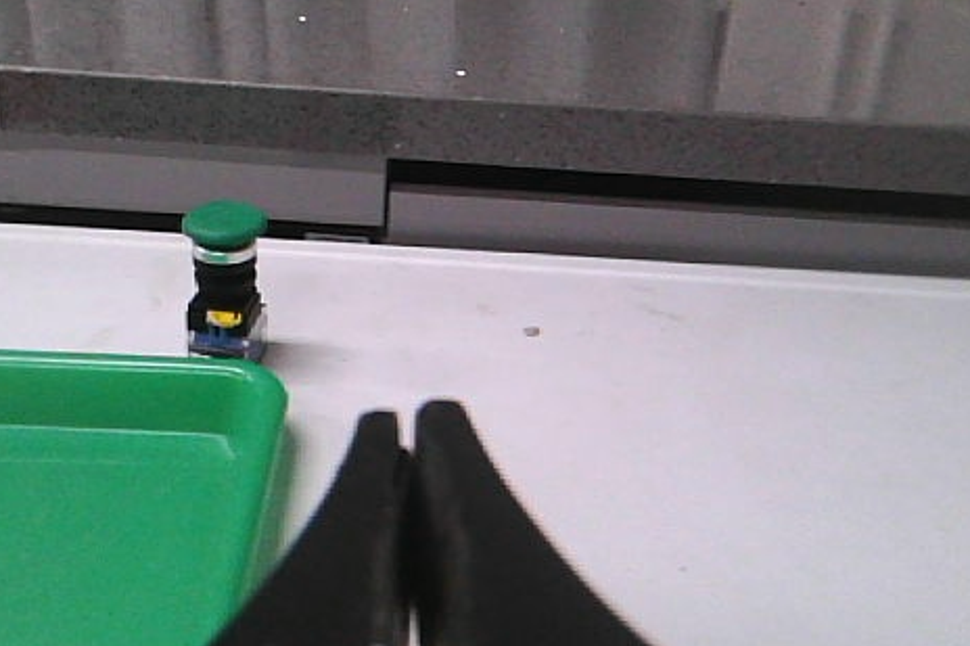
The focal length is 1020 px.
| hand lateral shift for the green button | 85 mm to the left |
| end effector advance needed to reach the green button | 340 mm |
